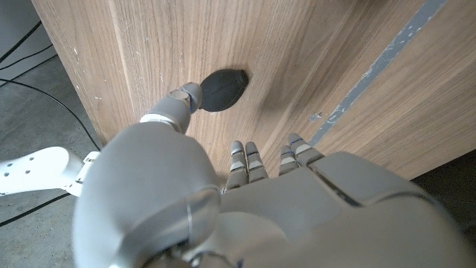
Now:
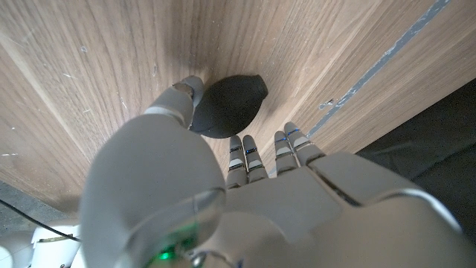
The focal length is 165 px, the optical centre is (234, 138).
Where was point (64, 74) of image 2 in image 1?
[135, 52]
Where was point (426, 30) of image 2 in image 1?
[401, 59]
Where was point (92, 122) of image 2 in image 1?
[142, 87]
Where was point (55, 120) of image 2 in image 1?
[125, 80]
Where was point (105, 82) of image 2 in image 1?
[154, 60]
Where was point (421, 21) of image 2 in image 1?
[390, 51]
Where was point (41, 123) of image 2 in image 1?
[118, 81]
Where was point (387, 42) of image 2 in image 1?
[361, 65]
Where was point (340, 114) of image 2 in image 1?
[335, 133]
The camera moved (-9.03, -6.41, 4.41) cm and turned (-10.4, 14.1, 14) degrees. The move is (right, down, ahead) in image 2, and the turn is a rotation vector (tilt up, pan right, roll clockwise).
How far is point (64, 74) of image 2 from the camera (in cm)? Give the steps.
Same point in image 1: (135, 52)
Lens distortion: small, but non-square pixels can throw off triangulation
Depth ≈ 13.7 cm
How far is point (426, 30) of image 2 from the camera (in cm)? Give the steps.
Same point in image 1: (401, 59)
Lens distortion: small, but non-square pixels can throw off triangulation
Depth ≈ 18.7 cm
